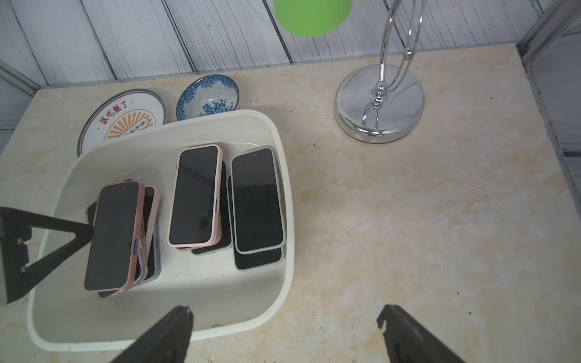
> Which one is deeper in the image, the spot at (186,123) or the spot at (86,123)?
The spot at (86,123).
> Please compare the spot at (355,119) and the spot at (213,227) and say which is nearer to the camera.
The spot at (213,227).
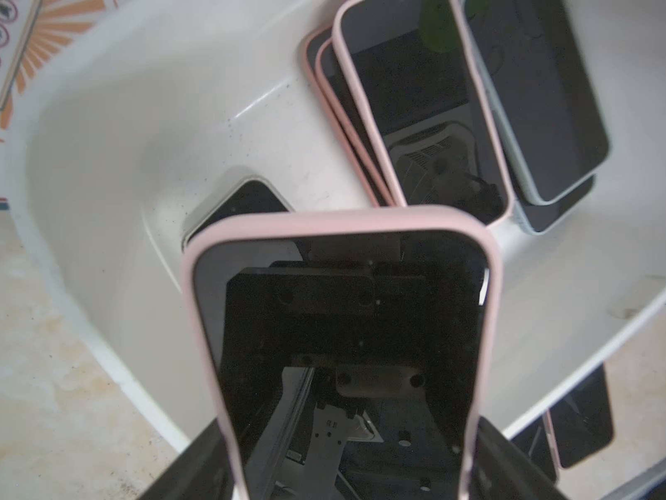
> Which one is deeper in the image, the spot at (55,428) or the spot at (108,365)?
The spot at (55,428).
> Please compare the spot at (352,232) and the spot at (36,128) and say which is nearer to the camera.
The spot at (352,232).
